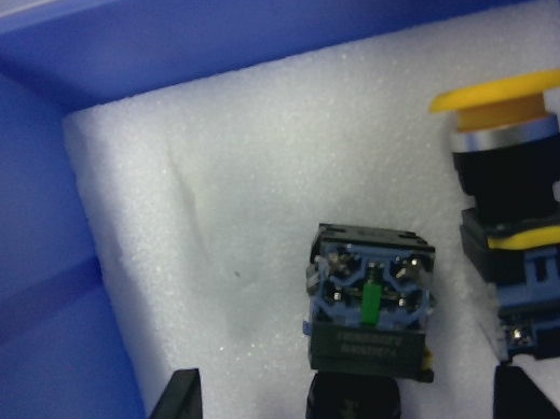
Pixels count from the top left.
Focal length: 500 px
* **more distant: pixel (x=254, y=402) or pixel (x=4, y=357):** pixel (x=254, y=402)
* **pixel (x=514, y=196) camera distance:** 5 inches
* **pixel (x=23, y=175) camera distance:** 6 inches
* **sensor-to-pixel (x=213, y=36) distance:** 6 inches
